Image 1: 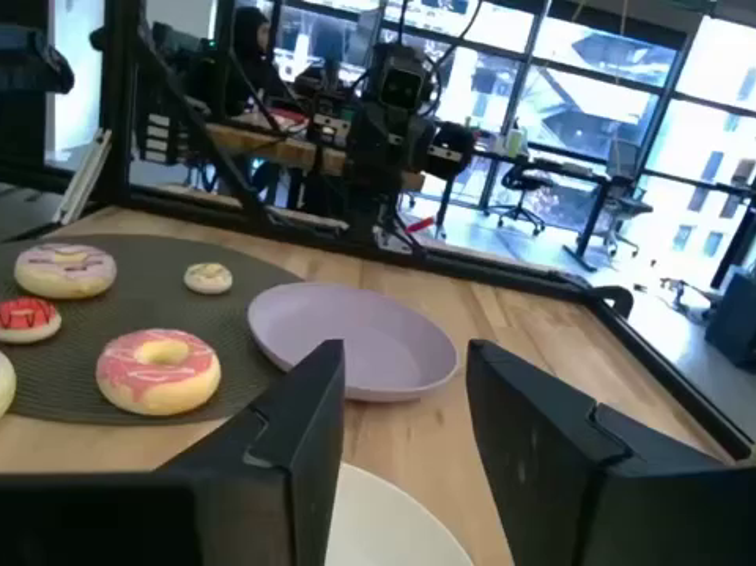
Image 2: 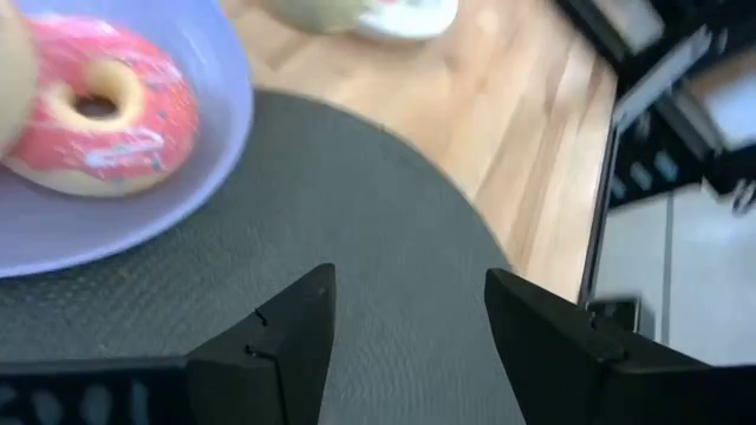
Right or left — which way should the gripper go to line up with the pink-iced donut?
left
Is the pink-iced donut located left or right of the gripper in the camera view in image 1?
left
